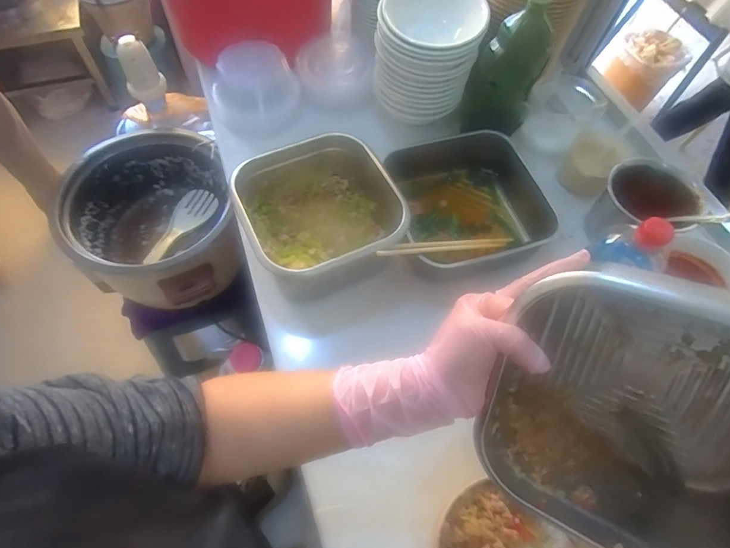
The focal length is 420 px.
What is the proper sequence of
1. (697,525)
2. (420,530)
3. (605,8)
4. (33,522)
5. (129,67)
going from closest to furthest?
(33,522) → (697,525) → (420,530) → (605,8) → (129,67)

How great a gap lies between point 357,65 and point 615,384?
57.2 cm

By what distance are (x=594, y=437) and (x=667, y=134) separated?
5.972 ft

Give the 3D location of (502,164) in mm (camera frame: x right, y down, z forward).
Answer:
(202, -163, 631)

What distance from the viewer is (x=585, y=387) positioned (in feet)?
1.198

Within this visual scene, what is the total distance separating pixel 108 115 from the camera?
1.841 m

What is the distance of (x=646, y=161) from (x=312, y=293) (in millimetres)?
459

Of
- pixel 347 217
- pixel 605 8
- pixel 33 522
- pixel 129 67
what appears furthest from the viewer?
pixel 129 67

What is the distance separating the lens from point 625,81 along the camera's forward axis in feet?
5.893

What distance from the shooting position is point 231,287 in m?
0.947

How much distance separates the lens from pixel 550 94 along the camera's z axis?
2.265 feet

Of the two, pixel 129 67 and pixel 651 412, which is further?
pixel 129 67

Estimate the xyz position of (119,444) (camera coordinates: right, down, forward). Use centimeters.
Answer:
(-14.5, 10.0, 23.6)

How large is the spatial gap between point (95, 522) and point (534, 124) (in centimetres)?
70.4

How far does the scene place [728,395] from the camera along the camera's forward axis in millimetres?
317

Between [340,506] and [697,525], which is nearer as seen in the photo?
[697,525]

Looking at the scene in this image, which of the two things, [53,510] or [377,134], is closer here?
[53,510]

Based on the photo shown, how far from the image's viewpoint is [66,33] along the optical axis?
1486mm

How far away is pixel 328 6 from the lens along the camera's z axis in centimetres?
78.5

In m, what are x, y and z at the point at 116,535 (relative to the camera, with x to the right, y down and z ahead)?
(-0.124, 0.130, 0.200)

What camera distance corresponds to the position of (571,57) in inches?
28.22

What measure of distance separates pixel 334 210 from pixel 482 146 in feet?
0.768

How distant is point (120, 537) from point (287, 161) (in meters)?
0.440
